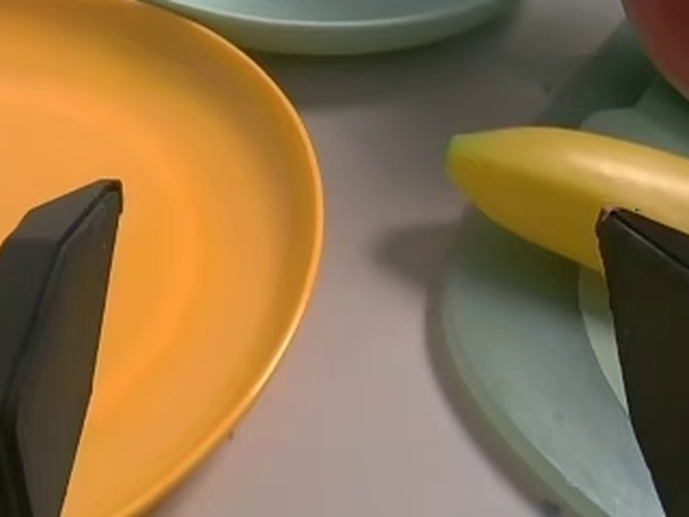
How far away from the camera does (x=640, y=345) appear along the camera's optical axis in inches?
4.57

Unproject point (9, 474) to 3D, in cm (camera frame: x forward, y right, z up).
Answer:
(8.3, -3.3, -2.1)

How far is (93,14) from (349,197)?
107mm

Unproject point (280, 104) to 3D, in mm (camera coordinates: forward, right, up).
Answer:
(245, -19, 45)

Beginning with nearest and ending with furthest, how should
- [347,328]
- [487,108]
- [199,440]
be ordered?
[199,440]
[347,328]
[487,108]

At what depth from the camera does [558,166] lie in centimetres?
21.5

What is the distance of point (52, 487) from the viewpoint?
0.312ft

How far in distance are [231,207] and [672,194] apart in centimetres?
11.5

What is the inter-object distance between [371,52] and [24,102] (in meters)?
0.119

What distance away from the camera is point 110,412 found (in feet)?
0.652

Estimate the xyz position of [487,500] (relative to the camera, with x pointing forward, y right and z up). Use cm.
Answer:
(19.5, 3.1, -5.3)

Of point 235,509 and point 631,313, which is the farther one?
point 235,509

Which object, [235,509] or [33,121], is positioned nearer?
[235,509]

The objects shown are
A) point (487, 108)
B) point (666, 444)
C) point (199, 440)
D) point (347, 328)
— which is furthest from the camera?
point (487, 108)

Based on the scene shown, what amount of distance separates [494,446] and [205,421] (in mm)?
67

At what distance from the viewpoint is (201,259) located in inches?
8.97

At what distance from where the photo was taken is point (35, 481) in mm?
88

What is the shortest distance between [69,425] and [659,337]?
7.4cm

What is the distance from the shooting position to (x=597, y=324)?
221mm

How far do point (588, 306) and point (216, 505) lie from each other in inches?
4.14

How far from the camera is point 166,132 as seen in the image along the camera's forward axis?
0.258 m

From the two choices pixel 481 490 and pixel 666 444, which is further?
pixel 481 490

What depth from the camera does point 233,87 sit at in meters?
0.257
